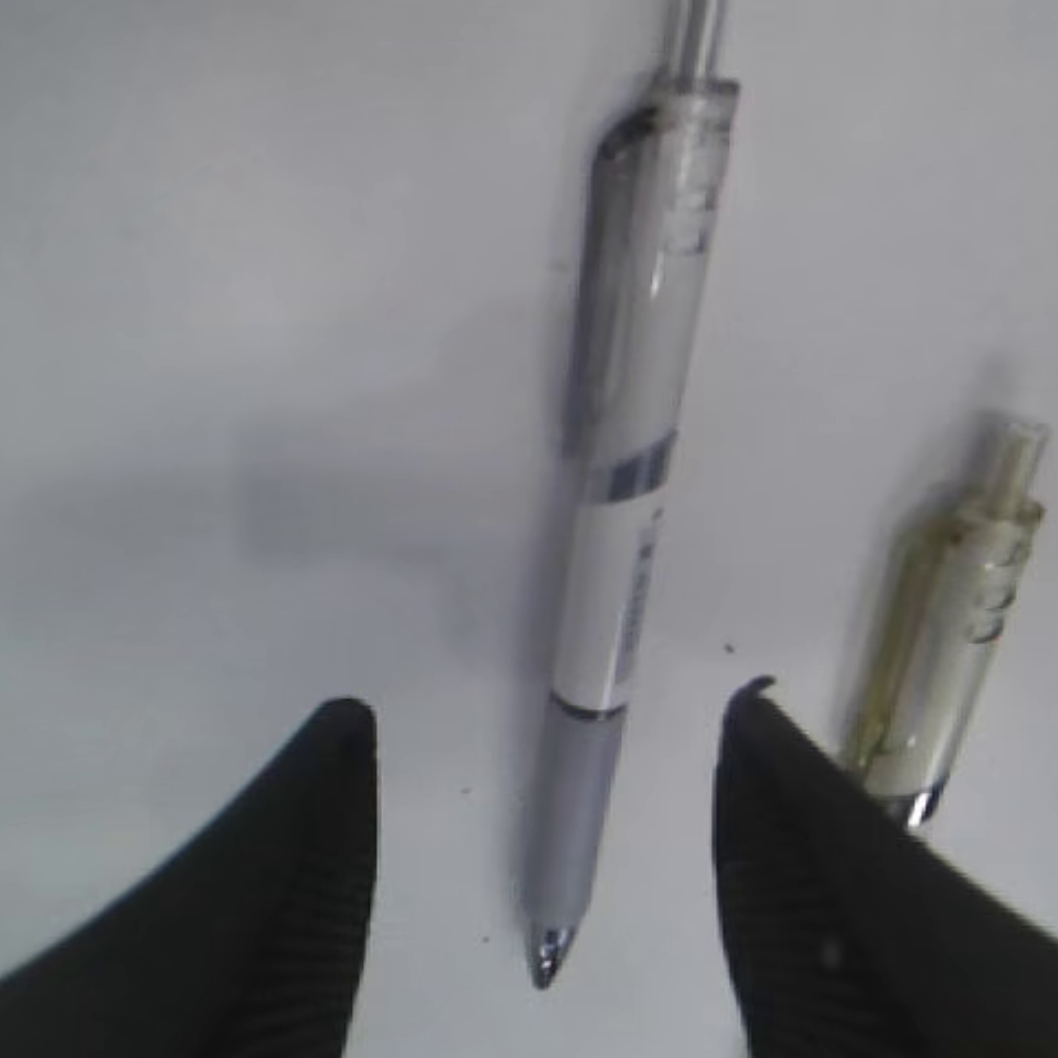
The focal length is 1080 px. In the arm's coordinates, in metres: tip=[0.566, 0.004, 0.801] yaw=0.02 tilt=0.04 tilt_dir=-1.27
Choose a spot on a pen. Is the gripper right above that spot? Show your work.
Pen: at (662, 159)
Spot straight below the gripper: (542, 620)
Offset right in the image: about 0.013 m
Offset up in the image: about 0.063 m
Image right, in the arm's axes = (cos(yaw), sin(yaw)) = (cos(0.02), sin(0.02)) = (1.000, 0.020)
Image up, in the arm's axes = (-sin(yaw), cos(yaw)) = (-0.020, 1.000)
Move = offset right * image right + offset up * image up = 0.013 * (1.000, 0.020) + 0.063 * (-0.020, 1.000) = (0.012, 0.063) m
New position = tip + move = (0.566, 0.004) + (0.012, 0.063) = (0.578, 0.067) m
Distance to move = sqrt(0.012^2 + 0.063^2) = 0.064 m
Lined up (within 0.02 m)? 0.064 >= 0.02, so no
